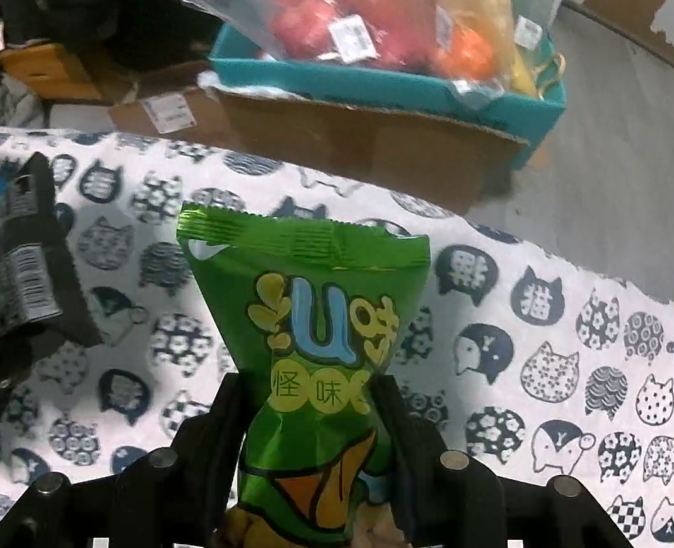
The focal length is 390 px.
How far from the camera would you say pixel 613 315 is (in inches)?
8.33

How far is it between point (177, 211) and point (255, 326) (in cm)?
17.3

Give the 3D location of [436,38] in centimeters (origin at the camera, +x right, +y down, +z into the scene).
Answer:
(9.1, -20.8, 29.1)

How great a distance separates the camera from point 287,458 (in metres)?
0.085

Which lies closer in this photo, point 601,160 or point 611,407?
point 611,407

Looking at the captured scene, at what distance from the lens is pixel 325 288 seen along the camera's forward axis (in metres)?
0.101

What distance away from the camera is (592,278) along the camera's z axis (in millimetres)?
216

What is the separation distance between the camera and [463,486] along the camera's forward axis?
68 mm

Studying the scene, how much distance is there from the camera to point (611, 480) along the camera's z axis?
0.189 metres

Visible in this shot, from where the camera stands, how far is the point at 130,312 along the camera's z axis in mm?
225

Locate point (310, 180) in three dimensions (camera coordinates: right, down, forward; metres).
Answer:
(-0.016, -0.058, 0.237)

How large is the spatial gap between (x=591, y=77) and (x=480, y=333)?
1099mm

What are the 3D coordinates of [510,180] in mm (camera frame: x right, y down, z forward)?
(344, -186, 700)

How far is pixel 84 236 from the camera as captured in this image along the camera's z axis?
0.232 metres

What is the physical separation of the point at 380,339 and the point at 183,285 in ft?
0.557

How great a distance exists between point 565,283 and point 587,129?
32.53 inches

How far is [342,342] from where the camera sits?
0.098 m

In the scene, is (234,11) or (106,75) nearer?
(234,11)

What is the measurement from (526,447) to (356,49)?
1.080 ft

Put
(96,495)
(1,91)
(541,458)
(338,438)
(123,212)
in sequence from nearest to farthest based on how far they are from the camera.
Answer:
(96,495), (338,438), (541,458), (123,212), (1,91)

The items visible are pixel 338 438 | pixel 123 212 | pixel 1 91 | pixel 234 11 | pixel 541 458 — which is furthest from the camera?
pixel 1 91

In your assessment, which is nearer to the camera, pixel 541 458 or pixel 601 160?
pixel 541 458

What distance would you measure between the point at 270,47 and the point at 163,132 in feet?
1.298
